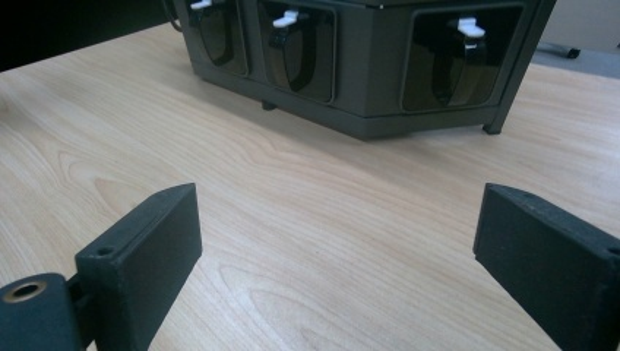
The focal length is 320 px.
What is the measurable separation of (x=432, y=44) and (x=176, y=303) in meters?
0.25

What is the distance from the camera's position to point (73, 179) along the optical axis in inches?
11.37

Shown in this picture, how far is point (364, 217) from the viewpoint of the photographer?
0.24m

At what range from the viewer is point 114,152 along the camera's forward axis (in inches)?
12.51

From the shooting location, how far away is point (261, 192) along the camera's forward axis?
0.26m

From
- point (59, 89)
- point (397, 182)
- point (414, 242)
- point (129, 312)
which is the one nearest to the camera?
point (129, 312)

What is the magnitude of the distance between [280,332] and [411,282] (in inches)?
3.30

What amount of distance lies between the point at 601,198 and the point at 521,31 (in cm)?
13.9

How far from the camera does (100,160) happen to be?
12.21 inches

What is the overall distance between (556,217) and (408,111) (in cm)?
21.8

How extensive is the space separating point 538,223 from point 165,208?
0.09 m

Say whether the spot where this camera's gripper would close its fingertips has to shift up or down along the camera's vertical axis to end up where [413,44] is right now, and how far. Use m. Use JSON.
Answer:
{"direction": "up", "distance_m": 0.105}

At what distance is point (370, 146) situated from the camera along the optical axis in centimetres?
30.4

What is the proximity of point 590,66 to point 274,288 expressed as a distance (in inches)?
85.69

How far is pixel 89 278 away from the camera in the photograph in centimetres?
6.0

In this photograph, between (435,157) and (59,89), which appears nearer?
(435,157)

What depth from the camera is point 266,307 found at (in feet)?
0.61

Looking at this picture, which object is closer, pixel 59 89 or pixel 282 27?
pixel 282 27

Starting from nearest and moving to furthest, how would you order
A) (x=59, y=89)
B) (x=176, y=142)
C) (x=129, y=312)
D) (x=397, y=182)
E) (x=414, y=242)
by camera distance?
(x=129, y=312) < (x=414, y=242) < (x=397, y=182) < (x=176, y=142) < (x=59, y=89)

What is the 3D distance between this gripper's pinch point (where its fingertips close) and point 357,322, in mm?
100

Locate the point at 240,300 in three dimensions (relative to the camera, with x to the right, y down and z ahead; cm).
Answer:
(-4.1, 7.4, 18.9)

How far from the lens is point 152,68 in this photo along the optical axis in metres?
0.49

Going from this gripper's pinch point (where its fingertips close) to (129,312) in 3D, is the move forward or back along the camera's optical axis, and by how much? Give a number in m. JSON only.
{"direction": "back", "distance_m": 0.050}

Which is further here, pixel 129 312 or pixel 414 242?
pixel 414 242

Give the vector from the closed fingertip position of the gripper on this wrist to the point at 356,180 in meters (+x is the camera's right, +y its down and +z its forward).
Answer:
(0.030, -0.003, 0.157)

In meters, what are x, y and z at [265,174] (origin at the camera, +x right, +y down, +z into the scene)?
(-0.038, -0.001, 0.278)

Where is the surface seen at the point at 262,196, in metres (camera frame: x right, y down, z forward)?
(-0.038, 0.017, 0.257)
